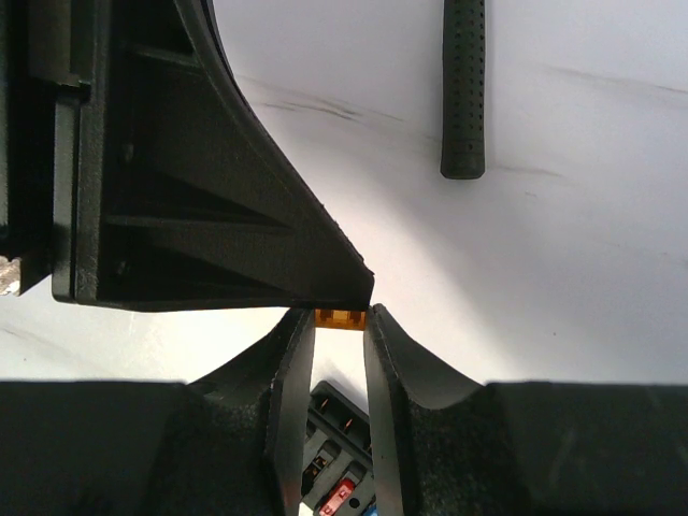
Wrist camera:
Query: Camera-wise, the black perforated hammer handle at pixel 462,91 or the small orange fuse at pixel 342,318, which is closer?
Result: The small orange fuse is in front.
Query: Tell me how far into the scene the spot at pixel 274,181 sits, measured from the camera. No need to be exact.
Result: 0.12 meters.
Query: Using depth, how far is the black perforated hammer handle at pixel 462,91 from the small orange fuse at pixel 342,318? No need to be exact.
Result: The distance is about 0.12 meters.
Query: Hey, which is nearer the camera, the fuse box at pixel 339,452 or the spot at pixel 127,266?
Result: The spot at pixel 127,266 is nearer the lens.
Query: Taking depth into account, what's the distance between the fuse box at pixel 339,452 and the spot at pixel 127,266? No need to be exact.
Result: I'd say 0.13 meters.
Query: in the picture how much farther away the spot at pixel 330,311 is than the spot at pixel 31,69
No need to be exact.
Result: Estimated 0.06 meters.
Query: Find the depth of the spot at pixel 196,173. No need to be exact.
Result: It's roughly 0.11 meters from the lens.
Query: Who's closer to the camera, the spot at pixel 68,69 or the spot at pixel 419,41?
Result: The spot at pixel 68,69 sits closer.
